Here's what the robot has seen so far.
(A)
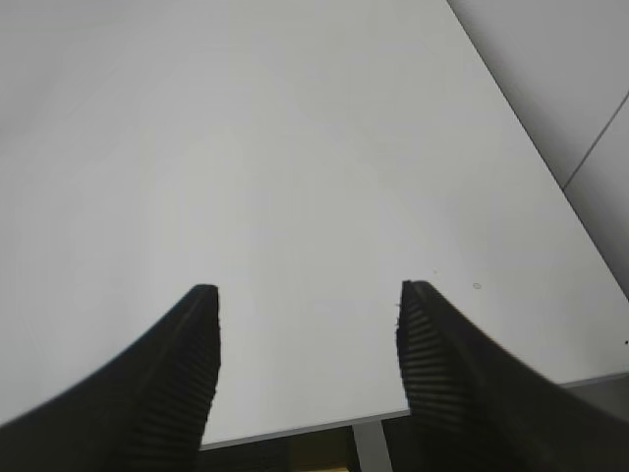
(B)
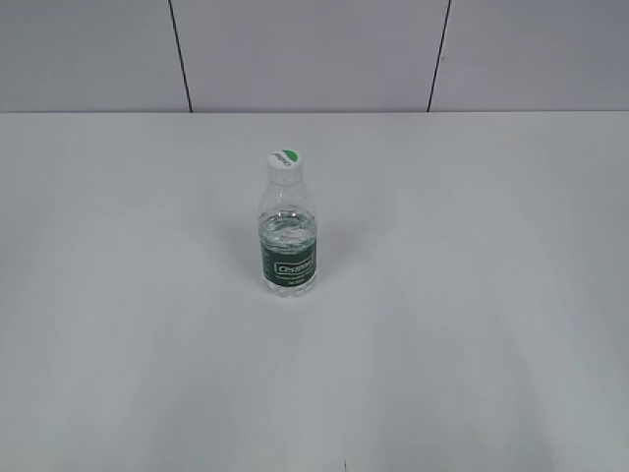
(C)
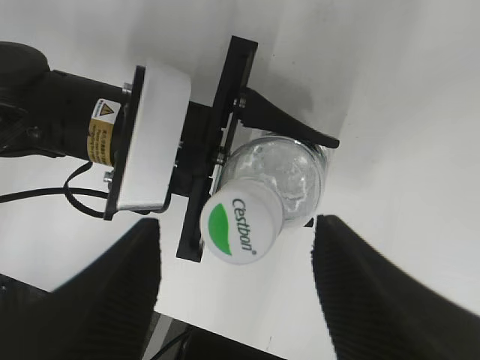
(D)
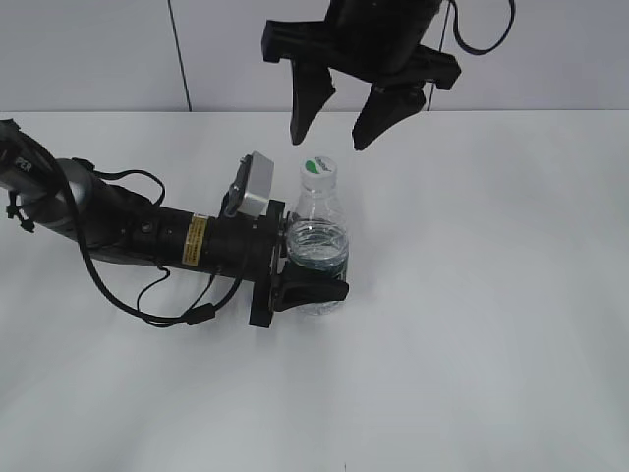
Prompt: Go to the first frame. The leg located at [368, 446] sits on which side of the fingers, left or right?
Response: right

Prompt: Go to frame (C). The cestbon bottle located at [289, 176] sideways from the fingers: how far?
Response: right: 2.9 cm

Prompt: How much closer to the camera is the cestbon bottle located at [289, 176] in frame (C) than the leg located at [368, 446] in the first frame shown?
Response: 19.3 cm

